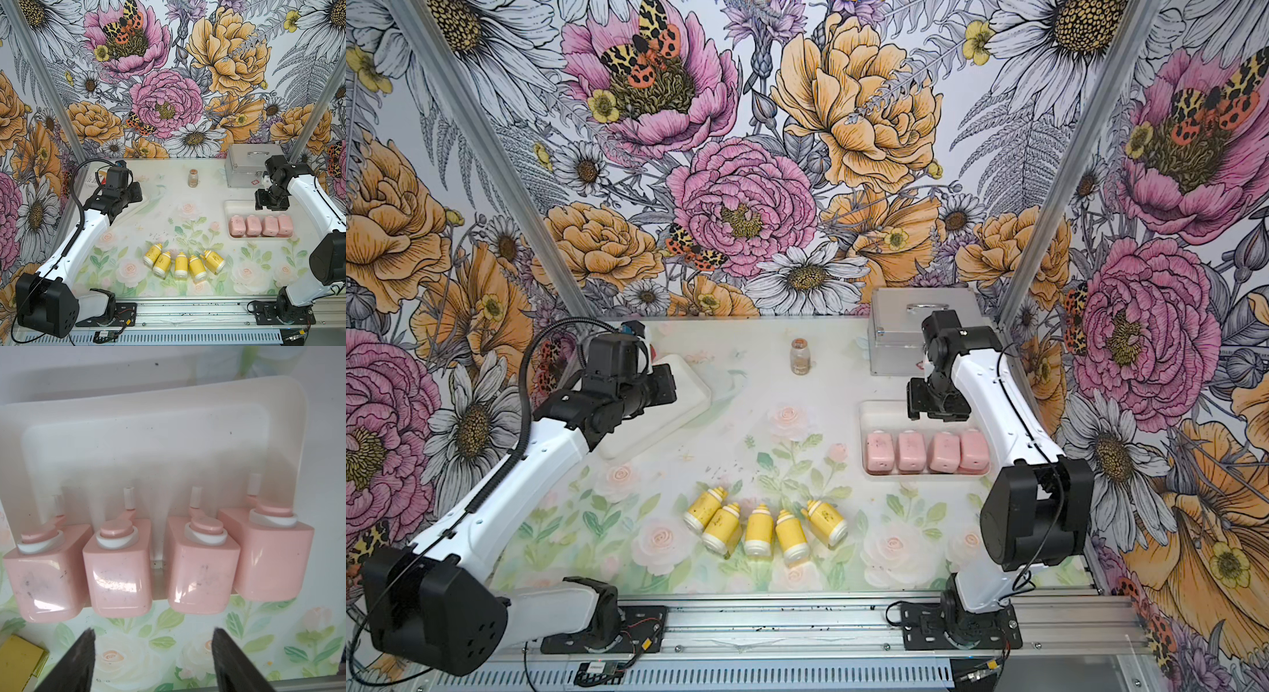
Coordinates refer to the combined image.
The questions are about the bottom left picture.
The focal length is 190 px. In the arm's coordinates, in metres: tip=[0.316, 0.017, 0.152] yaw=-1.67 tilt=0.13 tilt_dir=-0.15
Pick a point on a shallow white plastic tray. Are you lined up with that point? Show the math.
Shallow white plastic tray: at (181, 406)
Where the gripper would land: (154, 530)
Offset right in the picture ≈ 0.025 m
Offset up in the picture ≈ 0.120 m
Picture right, in the arm's axes = (cos(yaw), sin(yaw)) = (cos(-1.67), sin(-1.67)) = (-0.099, -0.995)
Picture up, in the arm's axes = (-sin(yaw), cos(yaw)) = (0.995, -0.099)
Move = offset right * picture right + offset up * picture up = 0.025 * (-0.099, -0.995) + 0.120 * (0.995, -0.099) = (0.117, -0.037) m
Target = tip + move = (0.316, 0.017) + (0.117, -0.037) = (0.433, -0.020) m
Distance to move = sqrt(0.117^2 + (-0.037)^2) = 0.123 m
Lined up (within 0.02 m)? 0.123 >= 0.02, so no
